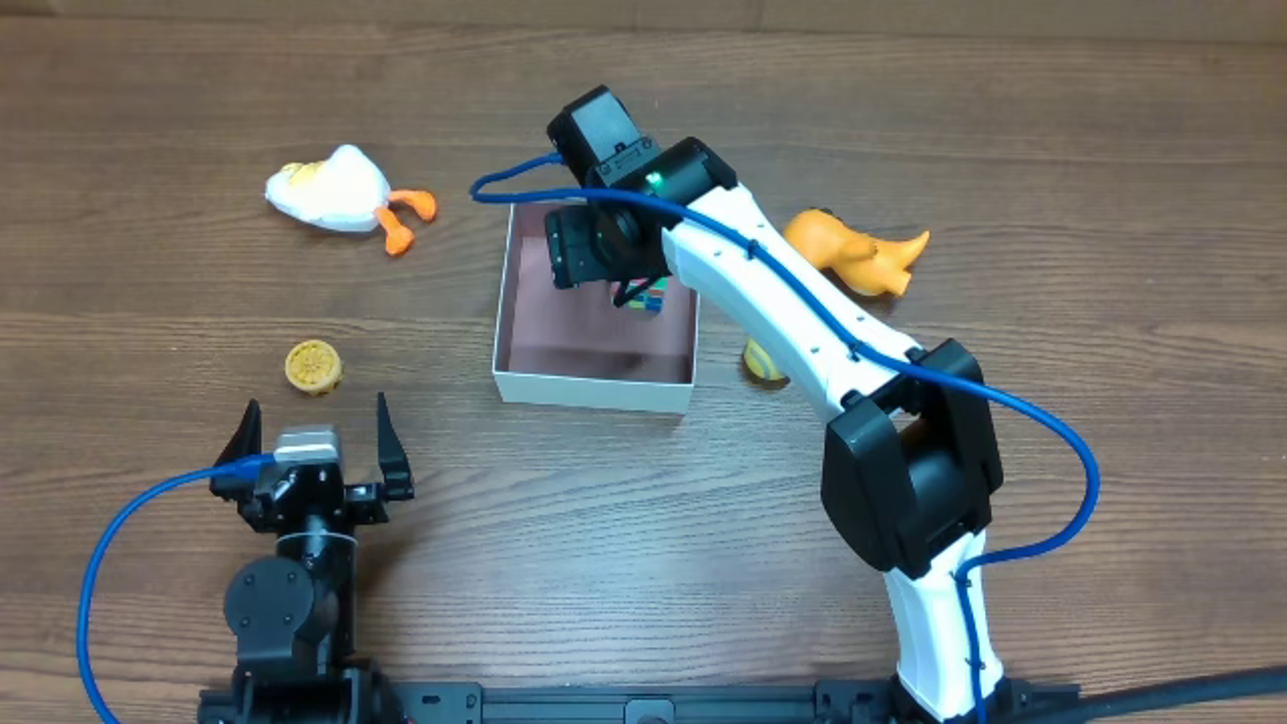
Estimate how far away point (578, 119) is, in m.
0.655
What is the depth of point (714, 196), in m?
0.595
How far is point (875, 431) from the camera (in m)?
0.488
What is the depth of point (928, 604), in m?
0.585
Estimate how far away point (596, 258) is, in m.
0.778
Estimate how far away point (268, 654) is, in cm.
57.4
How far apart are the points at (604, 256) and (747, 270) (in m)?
0.219
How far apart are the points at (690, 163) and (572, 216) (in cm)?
18.8
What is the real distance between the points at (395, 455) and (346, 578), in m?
0.097
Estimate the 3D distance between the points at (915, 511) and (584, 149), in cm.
34.8
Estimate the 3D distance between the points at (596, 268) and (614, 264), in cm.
2.5
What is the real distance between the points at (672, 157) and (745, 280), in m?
0.114
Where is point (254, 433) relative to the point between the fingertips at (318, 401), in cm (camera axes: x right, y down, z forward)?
-4.7, 2.5, -1.3
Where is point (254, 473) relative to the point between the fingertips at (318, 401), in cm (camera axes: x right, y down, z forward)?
-4.6, 5.8, -1.6
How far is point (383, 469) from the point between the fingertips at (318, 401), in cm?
9.1
